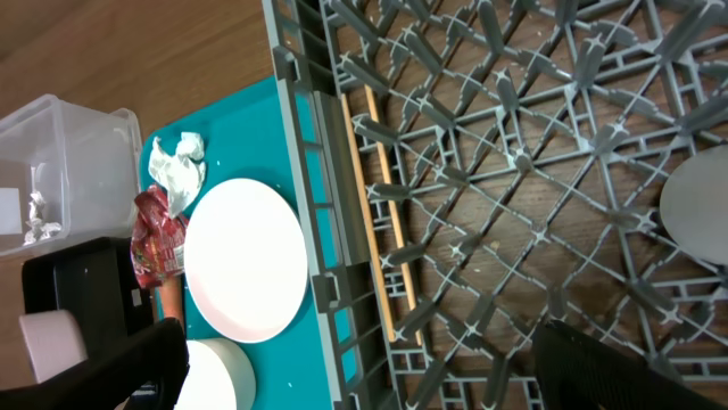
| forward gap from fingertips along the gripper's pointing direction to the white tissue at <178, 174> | 35.8 cm. |
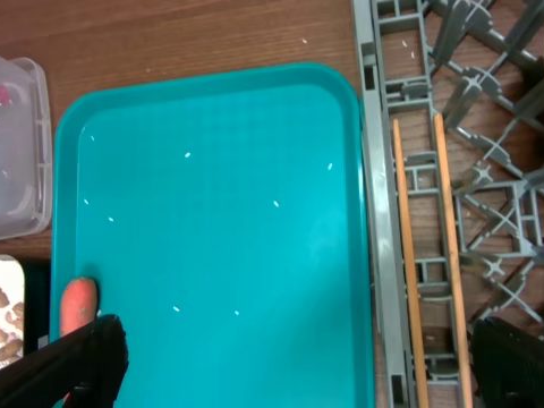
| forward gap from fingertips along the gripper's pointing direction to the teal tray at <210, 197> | 23.4 cm. |
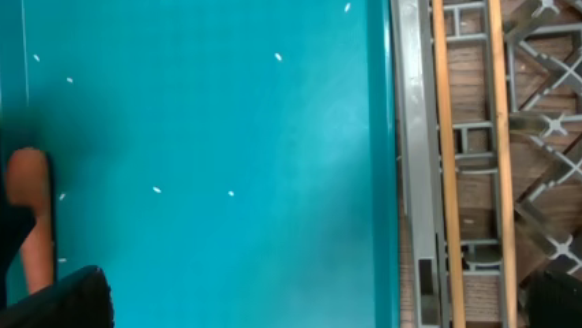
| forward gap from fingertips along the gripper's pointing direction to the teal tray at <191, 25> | 24.6 cm. |
